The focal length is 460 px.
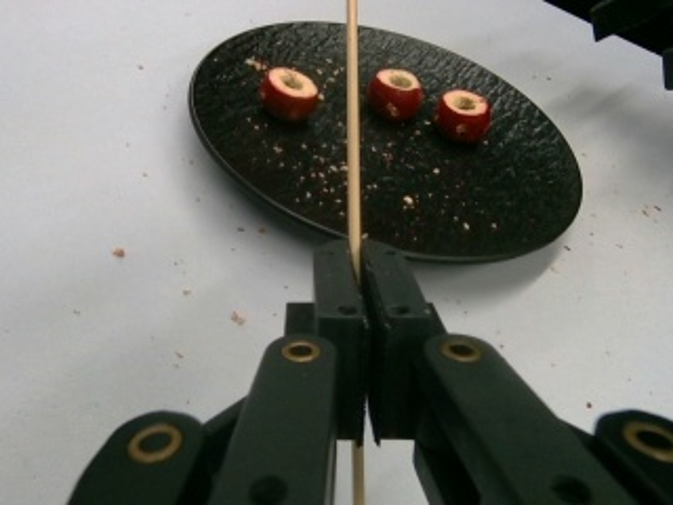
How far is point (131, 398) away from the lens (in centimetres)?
13.9

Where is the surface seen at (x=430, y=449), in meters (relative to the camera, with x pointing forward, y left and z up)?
(0.075, -0.015, -0.032)

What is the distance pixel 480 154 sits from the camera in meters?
0.262

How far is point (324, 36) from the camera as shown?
0.975 feet

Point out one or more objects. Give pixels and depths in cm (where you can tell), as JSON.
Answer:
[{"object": "plate", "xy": [240, 116], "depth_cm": 22.5}, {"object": "stick", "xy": [350, 116]}]

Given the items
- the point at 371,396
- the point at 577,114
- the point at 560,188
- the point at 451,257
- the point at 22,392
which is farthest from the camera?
the point at 577,114

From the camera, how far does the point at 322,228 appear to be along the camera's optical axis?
174mm

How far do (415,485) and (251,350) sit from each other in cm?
6.9

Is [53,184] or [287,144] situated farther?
[287,144]

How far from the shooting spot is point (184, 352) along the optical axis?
0.153 metres

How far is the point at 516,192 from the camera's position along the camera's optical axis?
0.779 ft

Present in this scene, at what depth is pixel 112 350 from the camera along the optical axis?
0.486 feet

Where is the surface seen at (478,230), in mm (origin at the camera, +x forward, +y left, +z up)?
(208, -63, 10)

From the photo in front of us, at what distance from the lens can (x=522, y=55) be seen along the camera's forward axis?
0.404 meters

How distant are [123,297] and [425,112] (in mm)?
205

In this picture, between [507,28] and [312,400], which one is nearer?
[312,400]

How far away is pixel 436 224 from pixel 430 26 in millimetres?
272

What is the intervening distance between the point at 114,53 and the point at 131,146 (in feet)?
0.300
